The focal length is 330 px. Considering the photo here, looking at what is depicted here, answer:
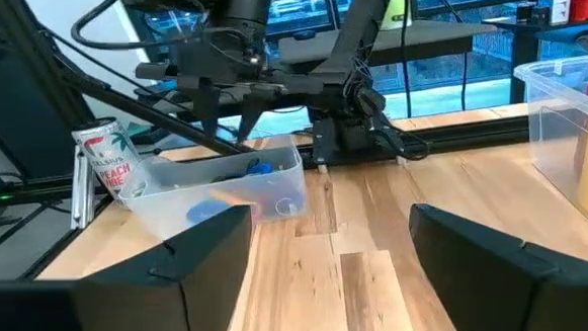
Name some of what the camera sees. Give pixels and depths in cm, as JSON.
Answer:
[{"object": "drink can", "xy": [103, 164], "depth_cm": 48.2}]

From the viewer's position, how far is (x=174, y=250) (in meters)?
0.069

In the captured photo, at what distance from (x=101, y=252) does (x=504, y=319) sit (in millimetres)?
465

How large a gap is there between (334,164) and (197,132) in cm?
21.4

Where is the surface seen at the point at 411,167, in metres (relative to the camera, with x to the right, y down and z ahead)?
(0.167, 0.003, 0.471)

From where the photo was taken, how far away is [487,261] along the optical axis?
6.5cm

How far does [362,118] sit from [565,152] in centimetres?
24.5

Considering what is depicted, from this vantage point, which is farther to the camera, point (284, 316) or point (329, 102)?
point (329, 102)

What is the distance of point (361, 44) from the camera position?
47.3 centimetres

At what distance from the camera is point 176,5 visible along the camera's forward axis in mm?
327

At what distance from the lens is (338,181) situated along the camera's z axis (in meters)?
0.474

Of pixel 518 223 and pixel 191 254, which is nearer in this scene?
pixel 191 254

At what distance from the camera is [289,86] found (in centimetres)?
40.0

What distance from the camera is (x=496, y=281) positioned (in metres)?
0.060

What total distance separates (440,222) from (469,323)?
0.026 meters

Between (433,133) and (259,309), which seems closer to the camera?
(259,309)

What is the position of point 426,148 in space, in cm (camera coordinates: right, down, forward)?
(19.7, -2.6, 49.4)

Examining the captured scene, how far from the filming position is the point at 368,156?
50.1 centimetres
